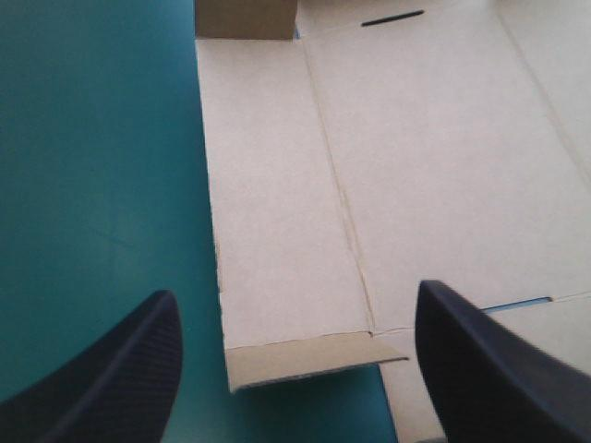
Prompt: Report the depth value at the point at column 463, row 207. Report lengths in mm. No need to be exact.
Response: 341 mm.

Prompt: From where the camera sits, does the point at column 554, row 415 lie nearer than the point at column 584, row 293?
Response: Yep.

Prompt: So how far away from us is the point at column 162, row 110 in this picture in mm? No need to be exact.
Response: 426 mm.

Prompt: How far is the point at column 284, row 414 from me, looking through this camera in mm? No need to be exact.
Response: 296 mm.

